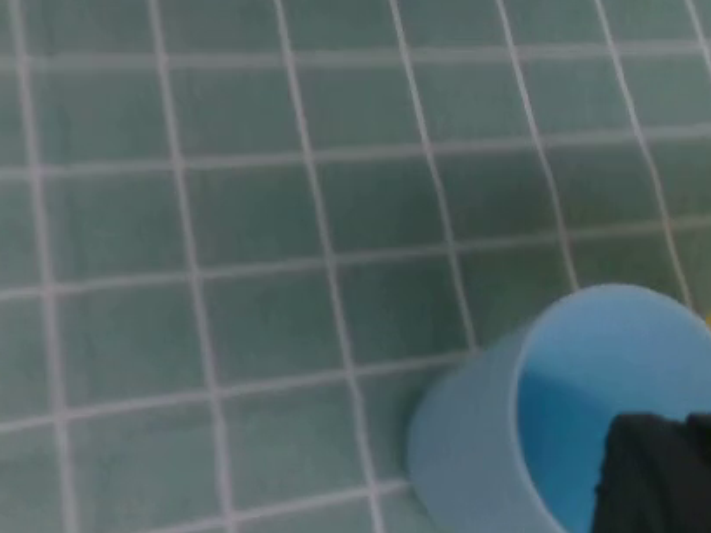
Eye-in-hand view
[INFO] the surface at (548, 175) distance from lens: 44.5cm
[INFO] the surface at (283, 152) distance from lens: 41.4cm
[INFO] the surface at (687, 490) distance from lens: 9.6cm
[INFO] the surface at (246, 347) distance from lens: 38.5cm
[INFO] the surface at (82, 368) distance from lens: 36.3cm
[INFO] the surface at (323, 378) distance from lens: 39.0cm
